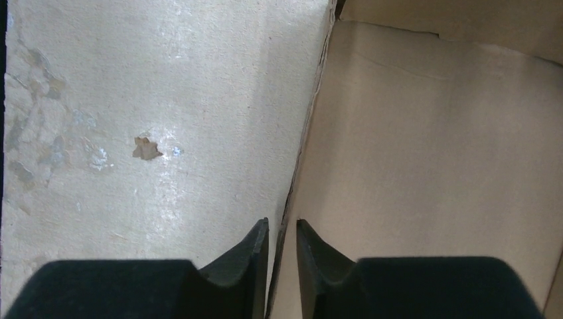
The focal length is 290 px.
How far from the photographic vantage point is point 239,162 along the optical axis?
0.553ft

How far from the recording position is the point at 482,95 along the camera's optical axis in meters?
0.169

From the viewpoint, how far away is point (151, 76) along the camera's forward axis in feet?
0.526

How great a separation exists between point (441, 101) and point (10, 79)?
0.243 metres

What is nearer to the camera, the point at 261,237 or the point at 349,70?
the point at 261,237

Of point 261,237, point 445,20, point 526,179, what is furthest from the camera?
point 526,179

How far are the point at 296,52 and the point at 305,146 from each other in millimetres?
53

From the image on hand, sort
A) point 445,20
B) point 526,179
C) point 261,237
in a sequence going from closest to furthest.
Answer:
point 261,237 < point 445,20 < point 526,179

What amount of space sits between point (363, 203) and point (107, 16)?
17.9cm

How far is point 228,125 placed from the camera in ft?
0.543

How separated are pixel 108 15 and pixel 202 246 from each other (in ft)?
0.459

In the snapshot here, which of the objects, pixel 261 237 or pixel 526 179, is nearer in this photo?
pixel 261 237

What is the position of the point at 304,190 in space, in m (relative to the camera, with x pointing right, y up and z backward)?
(0.010, -0.016, -0.172)

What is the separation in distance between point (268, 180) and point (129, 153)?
0.269 ft

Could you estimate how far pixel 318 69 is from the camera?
16.4 cm

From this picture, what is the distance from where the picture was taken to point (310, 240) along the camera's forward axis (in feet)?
0.340

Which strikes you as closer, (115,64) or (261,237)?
(261,237)

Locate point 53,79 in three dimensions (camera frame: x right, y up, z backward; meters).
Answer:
(-0.130, 0.047, -0.158)

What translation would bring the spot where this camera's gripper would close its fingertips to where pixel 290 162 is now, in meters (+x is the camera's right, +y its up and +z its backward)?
(0.004, 0.027, -0.021)

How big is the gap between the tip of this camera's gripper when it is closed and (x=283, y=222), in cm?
2.7

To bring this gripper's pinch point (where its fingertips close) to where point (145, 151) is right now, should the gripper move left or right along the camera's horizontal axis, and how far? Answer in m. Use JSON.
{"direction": "left", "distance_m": 0.080}

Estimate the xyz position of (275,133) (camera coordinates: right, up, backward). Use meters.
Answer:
(-0.007, 0.017, -0.167)

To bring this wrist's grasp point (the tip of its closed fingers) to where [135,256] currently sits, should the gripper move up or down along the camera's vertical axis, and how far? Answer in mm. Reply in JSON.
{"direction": "down", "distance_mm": 30}

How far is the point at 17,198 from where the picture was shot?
165 mm

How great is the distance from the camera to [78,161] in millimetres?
164

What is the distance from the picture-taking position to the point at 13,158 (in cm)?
16.3

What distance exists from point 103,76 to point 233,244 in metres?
0.122
